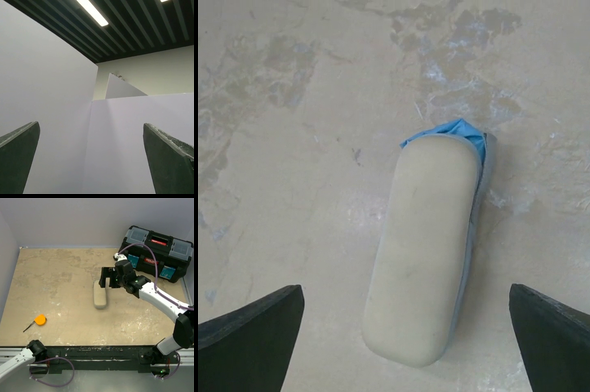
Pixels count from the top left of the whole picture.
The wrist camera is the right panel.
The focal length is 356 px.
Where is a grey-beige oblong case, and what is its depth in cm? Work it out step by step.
Location: (424, 245)
Edges: (400, 363), (455, 120)
Apparent size = √((455 − 400)² + (363 − 120)²) = 249 px
Real size ≈ 19.9 cm
Distance = focal length × real size ÷ apparent size = 356 × 19.9 ÷ 249 = 28.5 cm
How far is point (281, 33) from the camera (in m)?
0.410
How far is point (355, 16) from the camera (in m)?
0.379
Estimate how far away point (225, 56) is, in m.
0.435
